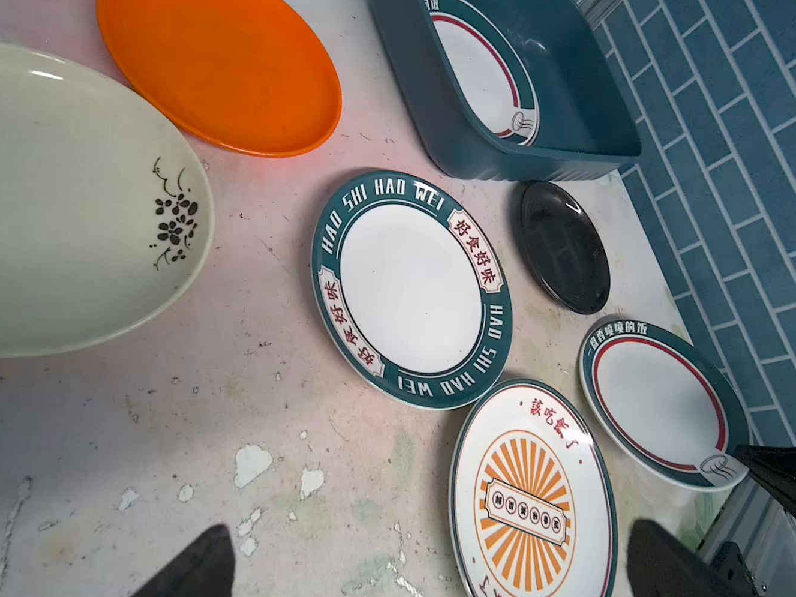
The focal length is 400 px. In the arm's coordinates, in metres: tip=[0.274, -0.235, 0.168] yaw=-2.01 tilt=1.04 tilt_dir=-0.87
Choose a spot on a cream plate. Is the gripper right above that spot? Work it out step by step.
Cream plate: at (54, 239)
Going straight down, the gripper lands at: (247, 527)
Error right in the image ≈ -0.114 m
Error up in the image ≈ 0.124 m
Image right, in the arm's axes = (cos(yaw), sin(yaw)) = (cos(-2.01), sin(-2.01)) = (-0.425, -0.905)
Image up, in the arm's axes = (-sin(yaw), cos(yaw)) = (0.905, -0.425)
Move = error right × image right + error up × image up = -0.114 × (-0.425, -0.905) + 0.124 × (0.905, -0.425) = (0.161, 0.050) m
Goal = tip + move = (0.274, -0.235) + (0.161, 0.050) = (0.435, -0.185) m
Length of the move = √(0.161² + 0.050²) = 0.169 m
Lined up (within 0.02 m)? 0.169 ≥ 0.02, so no
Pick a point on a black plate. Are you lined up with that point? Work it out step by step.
Black plate: at (562, 249)
Going straight down, the gripper lands at: (247, 527)
Error right in the image ≈ 0.291 m
Error up in the image ≈ 0.255 m
Image right, in the arm's axes = (cos(yaw), sin(yaw)) = (cos(-2.01), sin(-2.01)) = (-0.425, -0.905)
Image up, in the arm's axes = (-sin(yaw), cos(yaw)) = (0.905, -0.425)
Move = error right × image right + error up × image up = 0.291 × (-0.425, -0.905) + 0.255 × (0.905, -0.425) = (0.107, -0.372) m
Goal = tip + move = (0.274, -0.235) + (0.107, -0.372) = (0.381, -0.607) m
Length of the move = √(0.107² + (-0.372)²) = 0.387 m
Lined up (within 0.02 m)? 0.387 ≥ 0.02, so no
